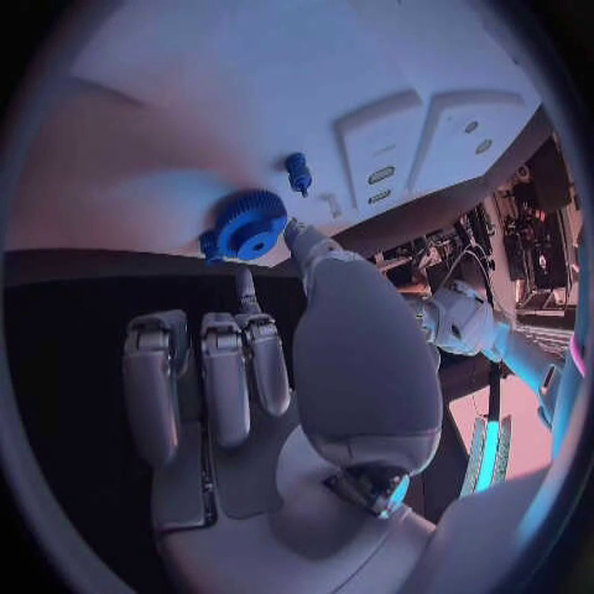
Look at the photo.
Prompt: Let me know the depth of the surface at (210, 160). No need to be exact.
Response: 3 inches.

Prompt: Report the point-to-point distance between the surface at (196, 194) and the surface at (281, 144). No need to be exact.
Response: 2 inches.

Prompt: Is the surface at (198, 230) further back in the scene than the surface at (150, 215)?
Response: Yep.

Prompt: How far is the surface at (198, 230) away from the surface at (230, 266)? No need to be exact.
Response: 4 inches.

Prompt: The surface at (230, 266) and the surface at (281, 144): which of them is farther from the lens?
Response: The surface at (230, 266).

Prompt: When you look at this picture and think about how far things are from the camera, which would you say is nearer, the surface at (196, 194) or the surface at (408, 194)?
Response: The surface at (196, 194).

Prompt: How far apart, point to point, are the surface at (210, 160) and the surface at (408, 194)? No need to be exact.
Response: 8 inches.

